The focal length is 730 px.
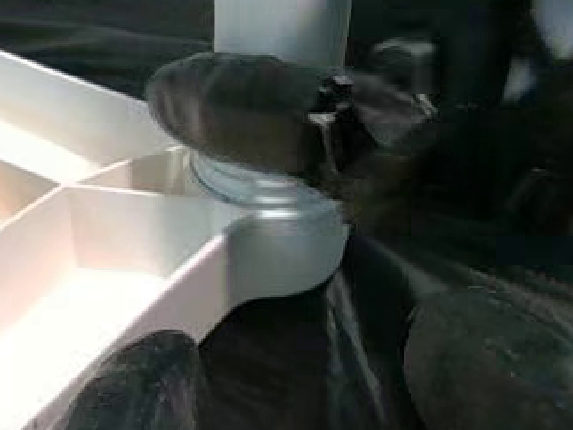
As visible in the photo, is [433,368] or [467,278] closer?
[433,368]

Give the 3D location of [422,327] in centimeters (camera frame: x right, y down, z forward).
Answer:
(1.8, 1.5, 9.7)

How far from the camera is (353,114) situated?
0.138m

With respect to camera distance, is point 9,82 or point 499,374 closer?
point 499,374

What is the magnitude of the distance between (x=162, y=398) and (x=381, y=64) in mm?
96

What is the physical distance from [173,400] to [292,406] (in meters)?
0.090

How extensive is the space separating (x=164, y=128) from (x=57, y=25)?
0.613ft

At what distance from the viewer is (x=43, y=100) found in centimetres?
21.2

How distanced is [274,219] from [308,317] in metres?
0.033

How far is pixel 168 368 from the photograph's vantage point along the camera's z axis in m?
0.082

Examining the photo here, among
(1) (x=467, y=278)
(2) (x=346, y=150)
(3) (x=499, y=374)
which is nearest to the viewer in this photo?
(3) (x=499, y=374)

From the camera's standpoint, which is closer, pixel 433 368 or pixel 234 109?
pixel 433 368

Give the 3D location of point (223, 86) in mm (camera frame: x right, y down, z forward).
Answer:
(-13, -26, 146)

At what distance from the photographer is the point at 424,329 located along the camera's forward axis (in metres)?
0.097

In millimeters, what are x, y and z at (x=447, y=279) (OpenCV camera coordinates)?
(46, 19, 208)

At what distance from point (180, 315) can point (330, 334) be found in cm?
4.7

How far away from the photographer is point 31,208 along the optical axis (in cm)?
15.9

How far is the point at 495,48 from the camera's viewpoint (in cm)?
14.3

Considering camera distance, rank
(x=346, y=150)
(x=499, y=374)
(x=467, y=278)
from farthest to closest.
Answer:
1. (x=467, y=278)
2. (x=346, y=150)
3. (x=499, y=374)

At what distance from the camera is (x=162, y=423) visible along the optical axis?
73mm

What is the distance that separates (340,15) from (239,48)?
0.023 m

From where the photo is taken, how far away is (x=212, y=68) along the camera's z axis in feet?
0.494

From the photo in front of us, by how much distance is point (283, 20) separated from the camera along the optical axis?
0.510 feet
